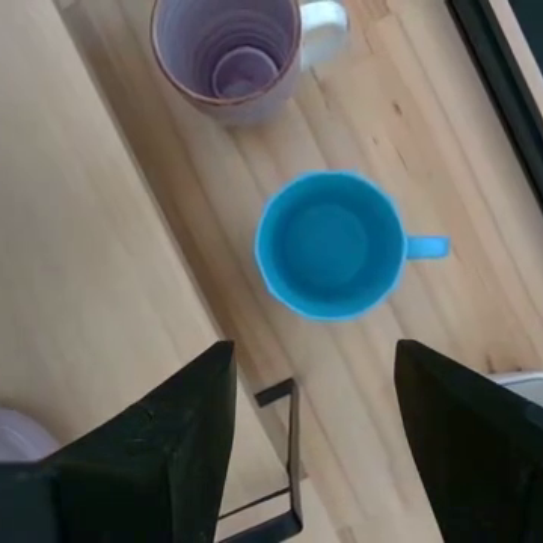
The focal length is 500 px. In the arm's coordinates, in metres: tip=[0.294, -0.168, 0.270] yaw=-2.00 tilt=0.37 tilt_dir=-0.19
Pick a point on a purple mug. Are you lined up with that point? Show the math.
Purple mug: at (227, 53)
Where the gripper would land: (322, 303)
Gap right in the image ≈ -0.070 m
Gap up in the image ≈ 0.182 m
Image right, in the arm's axes = (cos(yaw), sin(yaw)) = (cos(-2.00), sin(-2.00)) = (-0.416, -0.909)
Image up, in the arm's axes = (-sin(yaw), cos(yaw)) = (0.909, -0.416)
Move = gap right × image right + gap up × image up = -0.070 × (-0.416, -0.909) + 0.182 × (0.909, -0.416) = (0.195, -0.012) m
Goal = tip + move = (0.294, -0.168) + (0.195, -0.012) = (0.489, -0.180) m
Distance to move = √(0.195² + (-0.012)²) = 0.195 m
Lined up (within 0.02 m)? 0.195 ≥ 0.02, so no
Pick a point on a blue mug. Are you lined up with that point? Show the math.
Blue mug: at (325, 245)
Where the gripper would land: (322, 303)
Gap right in the image ≈ 0.002 m
Gap up in the image ≈ 0.041 m
Image right, in the arm's axes = (cos(yaw), sin(yaw)) = (cos(-2.00), sin(-2.00)) = (-0.416, -0.909)
Image up, in the arm's axes = (-sin(yaw), cos(yaw)) = (0.909, -0.416)
Move = gap right × image right + gap up × image up = 0.002 × (-0.416, -0.909) + 0.041 × (0.909, -0.416) = (0.036, -0.019) m
Goal = tip + move = (0.294, -0.168) + (0.036, -0.019) = (0.330, -0.187) m
Distance to move = √(0.036² + (-0.019)²) = 0.041 m
Lined up (within 0.02 m)? 0.041 ≥ 0.02, so no
